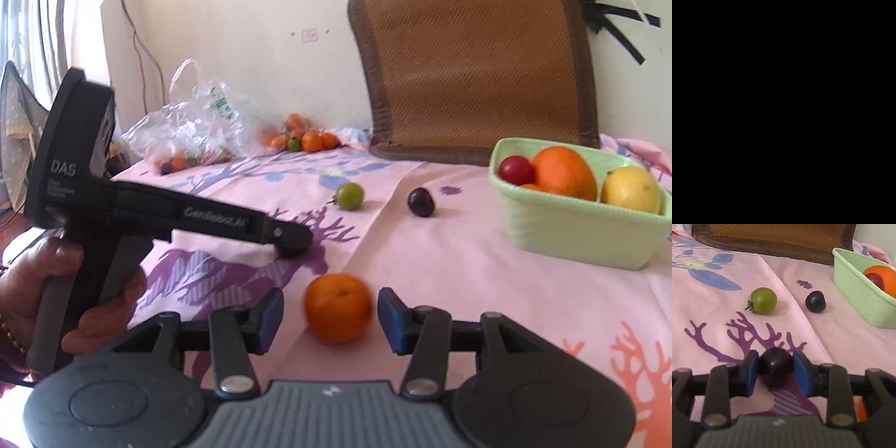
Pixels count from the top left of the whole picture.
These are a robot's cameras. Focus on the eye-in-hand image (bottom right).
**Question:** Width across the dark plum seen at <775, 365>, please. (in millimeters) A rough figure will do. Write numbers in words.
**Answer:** Twenty-six millimetres

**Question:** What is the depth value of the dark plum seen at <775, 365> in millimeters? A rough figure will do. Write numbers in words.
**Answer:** One hundred thirty-two millimetres

